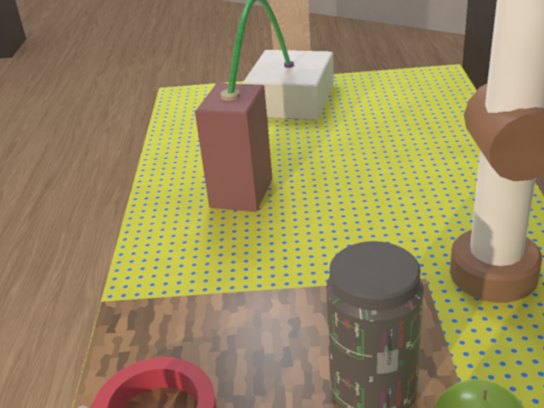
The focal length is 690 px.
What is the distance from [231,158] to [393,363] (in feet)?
1.156

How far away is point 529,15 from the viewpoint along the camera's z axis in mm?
535

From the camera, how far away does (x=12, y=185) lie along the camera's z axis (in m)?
2.379

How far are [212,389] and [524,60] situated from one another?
371 millimetres

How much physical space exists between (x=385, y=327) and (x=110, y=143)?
7.250 ft

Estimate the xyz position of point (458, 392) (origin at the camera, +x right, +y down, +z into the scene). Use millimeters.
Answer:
(138, 139, 512)

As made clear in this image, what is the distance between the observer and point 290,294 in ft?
2.332

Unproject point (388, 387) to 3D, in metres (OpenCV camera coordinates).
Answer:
(0.091, 0.144, 0.545)

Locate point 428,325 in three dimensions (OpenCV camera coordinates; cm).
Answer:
(14.9, 11.6, 65.9)

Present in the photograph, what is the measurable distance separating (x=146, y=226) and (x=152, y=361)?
0.819ft

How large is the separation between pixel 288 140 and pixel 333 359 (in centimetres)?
47.8

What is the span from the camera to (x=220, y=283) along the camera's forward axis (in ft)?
2.409

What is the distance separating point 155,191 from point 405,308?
47.0cm

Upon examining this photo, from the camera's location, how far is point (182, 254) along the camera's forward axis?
78.1cm

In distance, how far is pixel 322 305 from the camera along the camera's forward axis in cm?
69.3

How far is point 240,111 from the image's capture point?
76.7 cm

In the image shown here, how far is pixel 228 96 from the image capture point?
791mm

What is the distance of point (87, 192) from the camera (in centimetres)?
230.4
